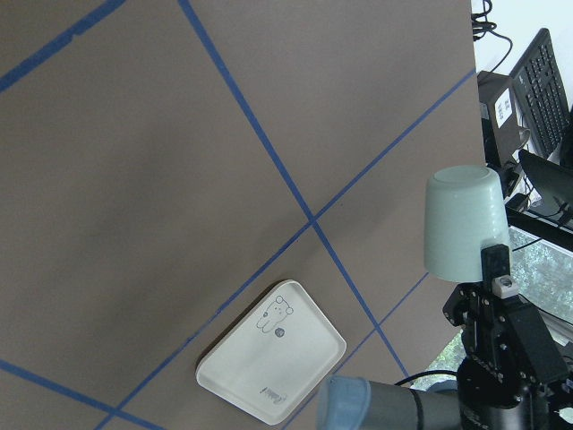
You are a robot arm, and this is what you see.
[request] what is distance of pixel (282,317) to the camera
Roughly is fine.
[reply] Around 0.72 m
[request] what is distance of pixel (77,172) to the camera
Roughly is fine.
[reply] Around 0.42 m
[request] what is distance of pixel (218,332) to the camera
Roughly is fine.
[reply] Around 0.64 m
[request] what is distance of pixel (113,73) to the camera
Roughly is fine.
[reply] Around 0.40 m
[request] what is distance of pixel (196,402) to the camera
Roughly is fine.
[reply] Around 0.69 m
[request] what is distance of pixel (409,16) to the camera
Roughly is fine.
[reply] Around 0.59 m
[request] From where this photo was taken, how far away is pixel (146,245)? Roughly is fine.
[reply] Around 0.51 m
